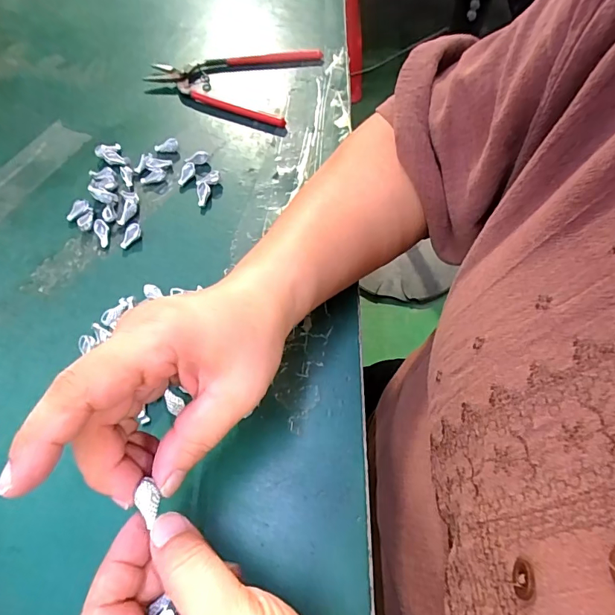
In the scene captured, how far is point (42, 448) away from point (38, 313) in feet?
0.633

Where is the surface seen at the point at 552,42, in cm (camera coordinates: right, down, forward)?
(11.0, -11.9, 19.2)

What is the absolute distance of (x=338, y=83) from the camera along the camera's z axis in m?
0.420

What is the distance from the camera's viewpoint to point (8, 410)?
27.3 cm

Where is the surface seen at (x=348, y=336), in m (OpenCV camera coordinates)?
(0.028, 0.019, 0.291)

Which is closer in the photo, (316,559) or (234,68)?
(316,559)

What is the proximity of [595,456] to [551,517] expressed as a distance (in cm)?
2.7

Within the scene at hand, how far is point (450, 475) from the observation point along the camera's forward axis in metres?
0.208

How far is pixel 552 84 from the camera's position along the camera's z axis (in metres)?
0.192

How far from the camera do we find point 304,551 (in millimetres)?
233

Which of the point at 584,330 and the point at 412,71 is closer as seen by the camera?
the point at 584,330

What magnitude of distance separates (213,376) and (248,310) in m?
0.034

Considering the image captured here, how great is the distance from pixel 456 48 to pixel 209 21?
0.308 meters

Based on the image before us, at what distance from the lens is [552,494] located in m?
0.156

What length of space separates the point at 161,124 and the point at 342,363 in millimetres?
281

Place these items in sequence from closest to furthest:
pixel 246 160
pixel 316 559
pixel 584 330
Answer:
pixel 584 330, pixel 316 559, pixel 246 160

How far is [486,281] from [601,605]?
5.09 inches

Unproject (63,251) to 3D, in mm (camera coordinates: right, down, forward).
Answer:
(-186, -43, 327)

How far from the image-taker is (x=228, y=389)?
0.620 feet

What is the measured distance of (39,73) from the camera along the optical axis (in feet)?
1.384

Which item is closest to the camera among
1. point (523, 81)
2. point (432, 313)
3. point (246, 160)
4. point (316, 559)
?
point (523, 81)

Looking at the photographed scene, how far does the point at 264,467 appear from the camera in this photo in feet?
0.831

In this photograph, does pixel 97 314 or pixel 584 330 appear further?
pixel 97 314
